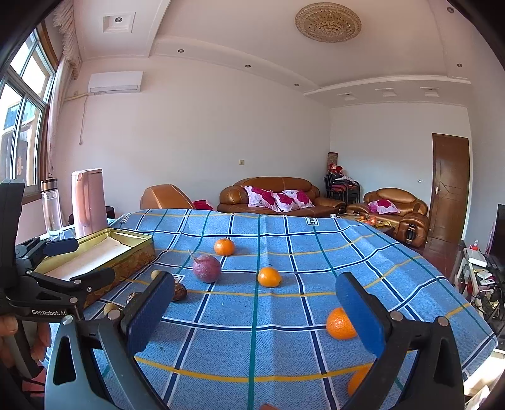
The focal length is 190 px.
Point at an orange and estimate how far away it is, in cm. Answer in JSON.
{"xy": [339, 323], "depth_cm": 18.9}
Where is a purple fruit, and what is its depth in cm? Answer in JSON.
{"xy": [207, 268], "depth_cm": 31.3}
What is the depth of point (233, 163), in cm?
305.5
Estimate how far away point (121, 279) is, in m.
0.292
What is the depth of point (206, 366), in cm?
15.9
